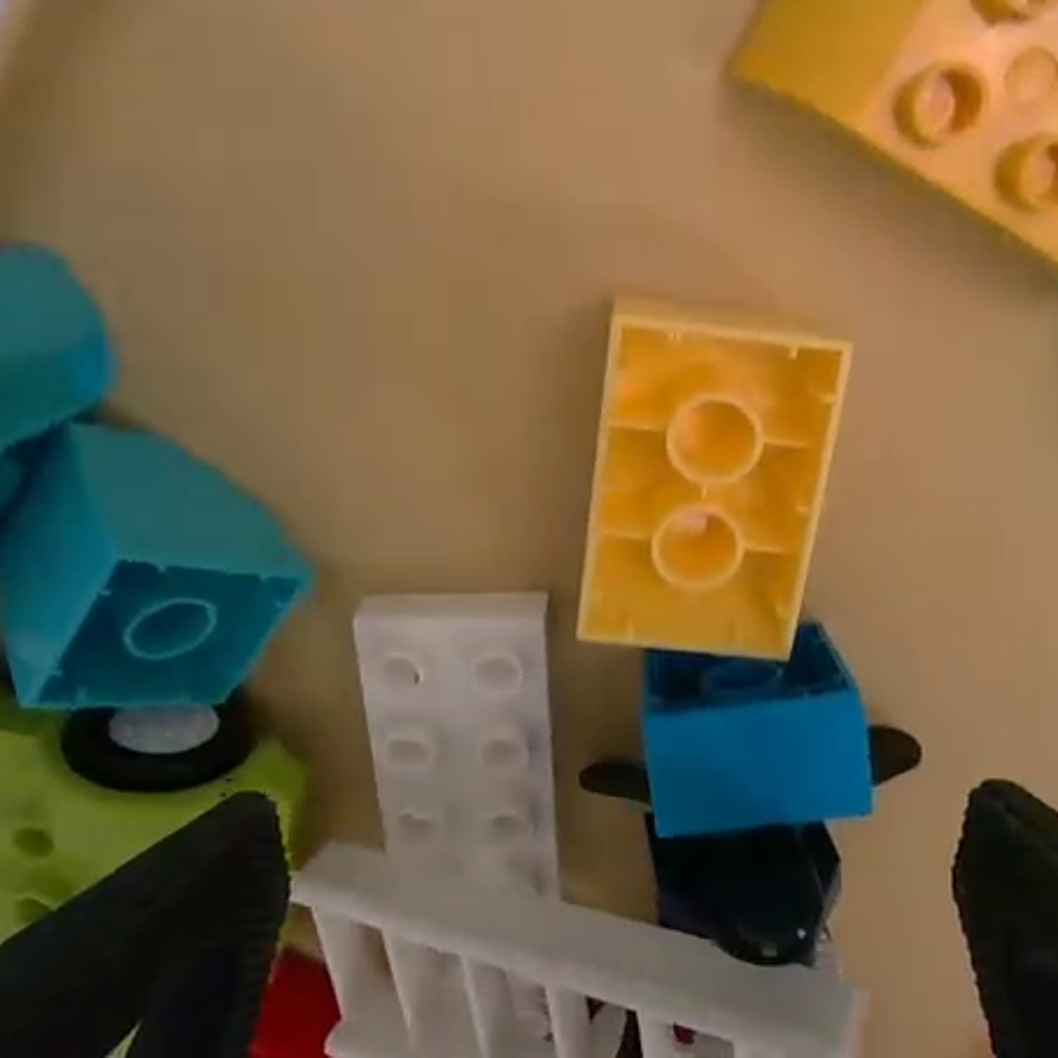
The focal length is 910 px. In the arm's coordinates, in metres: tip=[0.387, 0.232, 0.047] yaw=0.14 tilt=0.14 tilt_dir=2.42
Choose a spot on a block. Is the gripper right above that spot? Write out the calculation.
Block: pixel (1035, 78)
Spot straight below the gripper: (649, 634)
Error right in the image ≈ 0.047 m
Error up in the image ≈ 0.075 m
Image right, in the arm's axes = (cos(yaw), sin(yaw)) = (cos(0.14), sin(0.14)) = (0.990, 0.140)
Image up, in the arm's axes = (-sin(yaw), cos(yaw)) = (-0.140, 0.990)
Move = error right * image right + error up * image up = 0.047 * (0.990, 0.140) + 0.075 * (-0.140, 0.990) = (0.036, 0.081) m
Goal = tip + move = (0.387, 0.232) + (0.036, 0.081) = (0.423, 0.313) m
Length of the move = sqrt(0.036^2 + 0.081^2) = 0.089 m
Lined up (within 0.02 m)? 0.089 >= 0.02, so no
